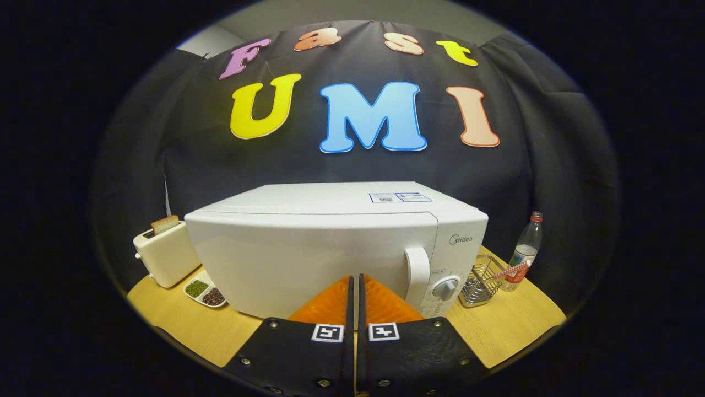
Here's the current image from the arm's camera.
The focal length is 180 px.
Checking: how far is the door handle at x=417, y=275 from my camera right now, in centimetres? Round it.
Around 14 centimetres.
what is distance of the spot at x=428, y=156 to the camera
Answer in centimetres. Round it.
Approximately 52 centimetres.
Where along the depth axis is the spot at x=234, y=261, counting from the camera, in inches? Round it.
Around 7 inches.
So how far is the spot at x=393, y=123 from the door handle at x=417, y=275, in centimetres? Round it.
roughly 53 centimetres
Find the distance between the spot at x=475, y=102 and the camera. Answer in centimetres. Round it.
That's 45 centimetres.
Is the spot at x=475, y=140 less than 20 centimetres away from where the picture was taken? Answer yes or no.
no
